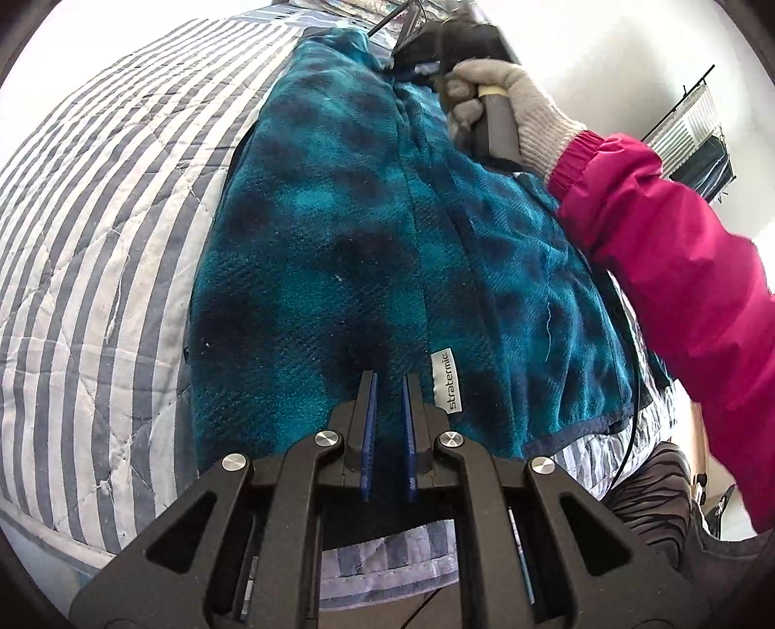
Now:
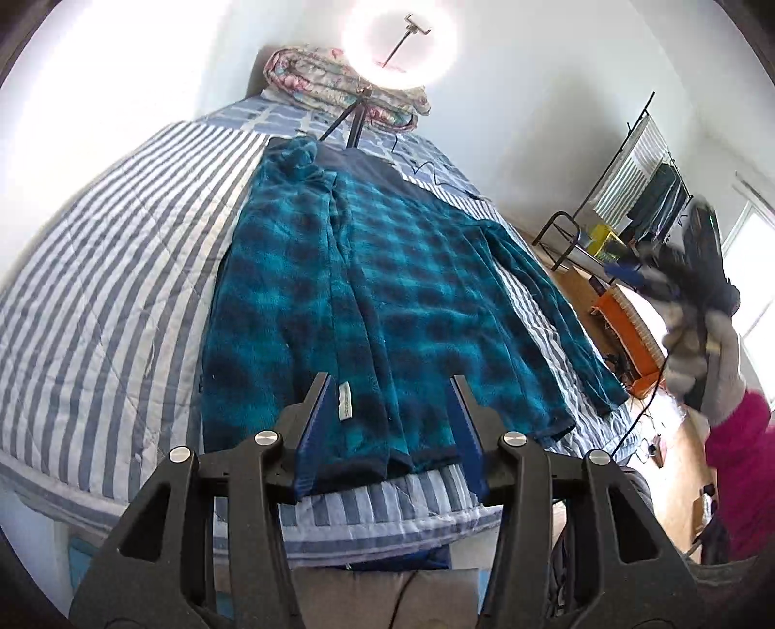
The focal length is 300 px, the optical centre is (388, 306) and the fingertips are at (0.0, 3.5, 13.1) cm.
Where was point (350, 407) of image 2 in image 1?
[457, 394]
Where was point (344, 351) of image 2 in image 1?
[438, 288]
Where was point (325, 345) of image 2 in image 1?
[408, 277]
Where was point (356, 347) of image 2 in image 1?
[458, 283]
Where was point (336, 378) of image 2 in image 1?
[425, 337]
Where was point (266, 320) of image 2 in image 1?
[311, 233]
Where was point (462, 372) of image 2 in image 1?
[564, 327]
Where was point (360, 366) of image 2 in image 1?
[465, 317]
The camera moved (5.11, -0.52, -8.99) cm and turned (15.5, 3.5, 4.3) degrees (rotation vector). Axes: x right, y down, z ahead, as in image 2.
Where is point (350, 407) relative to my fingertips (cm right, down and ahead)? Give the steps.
Same point in image 1: (457, 394)
Lens distortion: small
Corrected for the turn = (457, 394) rotated by (-15.5, -3.5, -4.3) degrees = (456, 485)
Parallax in x = 456 - 350 = 106 px
Pixels from centre = 456 - 388 = 68 px
Depth = (focal length * move right - pixels from centre * move ahead) / parallax = (300 * 5.11 - 68 * (-8.99)) / 106 = (1533 - (-611.32)) / 106 = 2144.32 / 106 = 20.2 cm
Right of the camera: about -2.7 cm
Down from the camera: about 7.1 cm
From the fingertips = (right, down, depth) - fingertips = (-2.7, 7.1, 20.2) - (0.0, 3.5, 13.1) = (-2.7, 3.6, 7.1) cm
Between the fingers? no
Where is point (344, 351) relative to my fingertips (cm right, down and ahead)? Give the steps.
Same point in image 1: (438, 288)
Lens distortion: small
Corrected for the turn = (438, 288) rotated by (-15.5, -3.5, -4.3) degrees = (422, 367)
Parallax in x = 422 - 344 = 78 px
Pixels from centre = 422 - 388 = 34 px
Depth = (focal length * move right - pixels from centre * move ahead) / parallax = (300 * 5.11 - 34 * (-8.99)) / 78 = (1533 - (-305.66)) / 78 = 1838.66 / 78 = 23.6 cm
Right of the camera = (x - centre x) * depth / focal length = (344 - 388) * 23.6 / 300 = -3.5 cm
Down from the camera = (y - centre y) * depth / focal length = (351 - 306) * 23.6 / 300 = 3.5 cm
From the fingertips = (right, down, depth) - fingertips = (-3.5, 3.5, 23.6) - (0.0, 3.5, 13.1) = (-3.5, 0.0, 10.5) cm
Between the fingers? no
